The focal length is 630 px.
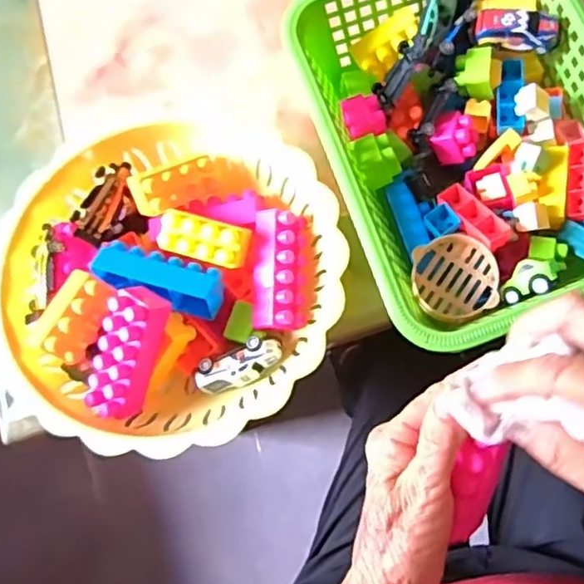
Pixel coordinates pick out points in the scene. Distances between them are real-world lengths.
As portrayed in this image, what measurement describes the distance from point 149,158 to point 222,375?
18.6 centimetres

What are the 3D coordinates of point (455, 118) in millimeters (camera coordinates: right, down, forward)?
(126, -133, 465)

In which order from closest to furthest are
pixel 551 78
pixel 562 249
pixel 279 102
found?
pixel 562 249
pixel 551 78
pixel 279 102

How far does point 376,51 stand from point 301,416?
60.3 centimetres

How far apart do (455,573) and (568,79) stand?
0.39m

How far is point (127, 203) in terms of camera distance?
1.690ft

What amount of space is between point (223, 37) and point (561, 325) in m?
0.44

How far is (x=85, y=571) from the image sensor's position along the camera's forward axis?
124.7 centimetres

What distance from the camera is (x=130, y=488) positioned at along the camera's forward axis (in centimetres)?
131.4

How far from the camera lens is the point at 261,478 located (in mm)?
949

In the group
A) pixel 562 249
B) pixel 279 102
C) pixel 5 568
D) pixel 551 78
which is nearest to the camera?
pixel 562 249

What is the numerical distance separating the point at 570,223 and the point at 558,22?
15.5 centimetres

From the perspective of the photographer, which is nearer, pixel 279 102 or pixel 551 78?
pixel 551 78

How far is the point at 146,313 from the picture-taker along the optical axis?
1.442ft

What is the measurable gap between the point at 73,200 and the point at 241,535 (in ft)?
1.95

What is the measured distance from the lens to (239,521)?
0.93 m

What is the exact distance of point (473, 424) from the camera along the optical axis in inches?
10.73

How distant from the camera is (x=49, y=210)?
50.6 centimetres

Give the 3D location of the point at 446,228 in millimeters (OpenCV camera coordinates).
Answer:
(116, -47, 455)

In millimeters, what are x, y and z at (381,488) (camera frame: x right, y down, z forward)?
(45, 96, 306)

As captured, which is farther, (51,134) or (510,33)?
(51,134)

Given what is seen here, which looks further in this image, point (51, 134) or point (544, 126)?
point (51, 134)

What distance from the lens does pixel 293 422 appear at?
96.8cm
